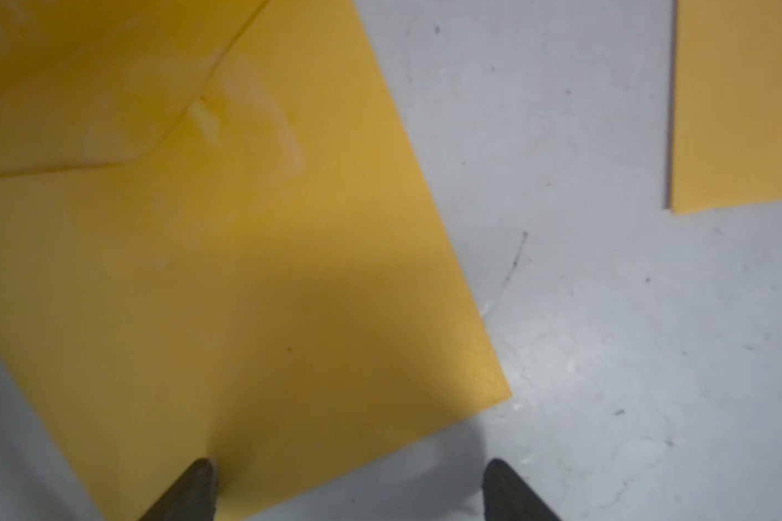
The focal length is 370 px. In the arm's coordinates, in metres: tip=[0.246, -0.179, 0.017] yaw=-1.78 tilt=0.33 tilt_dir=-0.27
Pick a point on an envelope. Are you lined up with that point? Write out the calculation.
Envelope: pixel (176, 260)
Where the gripper would land: (354, 473)
Gap right in the picture: about -0.042 m
Gap up in the picture: about 0.053 m
Picture right, in the arm's axes = (cos(yaw), sin(yaw)) = (cos(-1.78), sin(-1.78)) = (-0.208, -0.978)
Picture up, in the arm's axes = (-sin(yaw), cos(yaw)) = (0.978, -0.208)
Move = gap right * picture right + gap up * picture up = -0.042 * (-0.208, -0.978) + 0.053 * (0.978, -0.208) = (0.061, 0.030) m
Target = tip + move = (0.246, -0.179) + (0.061, 0.030) = (0.307, -0.149) m
Distance to move = sqrt(0.061^2 + 0.030^2) = 0.068 m
Lined up (within 0.02 m)? 0.068 >= 0.02, so no
